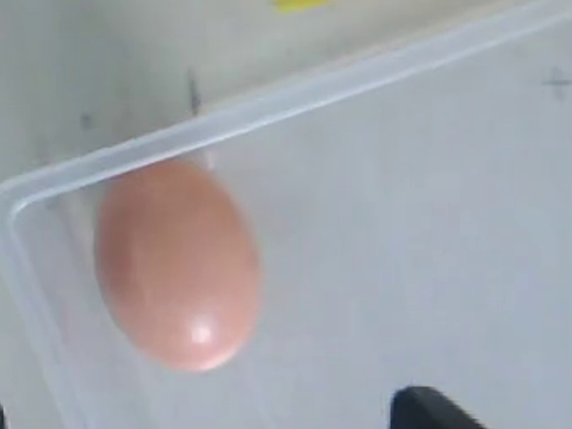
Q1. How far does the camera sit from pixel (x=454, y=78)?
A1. Pixel (x=454, y=78) is at a depth of 25.3 centimeters.

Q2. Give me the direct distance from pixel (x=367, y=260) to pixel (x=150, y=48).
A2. Pixel (x=367, y=260) and pixel (x=150, y=48) sit about 9.1 centimeters from each other.

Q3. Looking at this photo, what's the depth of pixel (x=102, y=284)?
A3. The range from the camera to pixel (x=102, y=284) is 22.5 centimeters.

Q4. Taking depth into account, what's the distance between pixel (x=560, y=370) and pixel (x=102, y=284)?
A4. A string stretched from pixel (x=560, y=370) to pixel (x=102, y=284) would measure 14.5 centimeters.

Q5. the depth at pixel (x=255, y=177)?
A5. In this image, the depth of pixel (x=255, y=177) is roughly 24.8 centimeters.

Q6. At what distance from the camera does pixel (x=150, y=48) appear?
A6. In this image, the depth of pixel (x=150, y=48) is roughly 23.8 centimeters.

